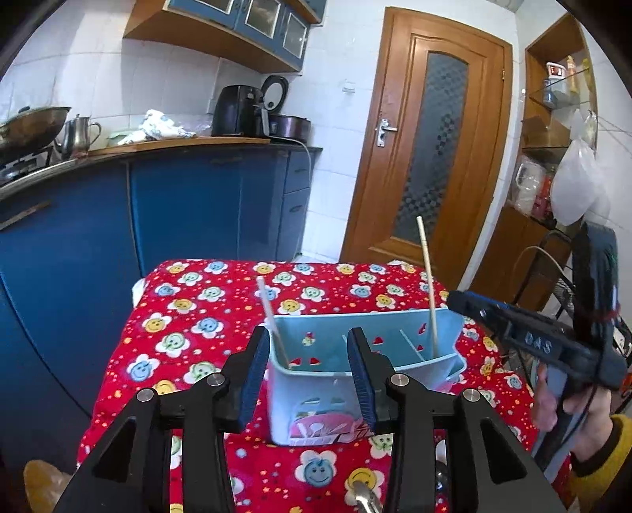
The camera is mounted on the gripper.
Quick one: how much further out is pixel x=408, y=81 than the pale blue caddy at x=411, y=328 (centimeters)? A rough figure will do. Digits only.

81

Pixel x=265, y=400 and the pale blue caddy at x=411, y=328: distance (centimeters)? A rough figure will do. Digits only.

17

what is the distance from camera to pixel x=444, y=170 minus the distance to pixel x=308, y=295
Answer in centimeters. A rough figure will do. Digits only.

83

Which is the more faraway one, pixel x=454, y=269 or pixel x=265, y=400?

pixel x=454, y=269

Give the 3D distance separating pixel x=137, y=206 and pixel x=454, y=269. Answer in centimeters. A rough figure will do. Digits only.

169

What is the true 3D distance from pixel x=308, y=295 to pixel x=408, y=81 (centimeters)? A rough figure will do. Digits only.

144

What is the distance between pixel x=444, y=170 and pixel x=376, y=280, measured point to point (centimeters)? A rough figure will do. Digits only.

119

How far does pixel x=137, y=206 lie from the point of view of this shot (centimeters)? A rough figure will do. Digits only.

48

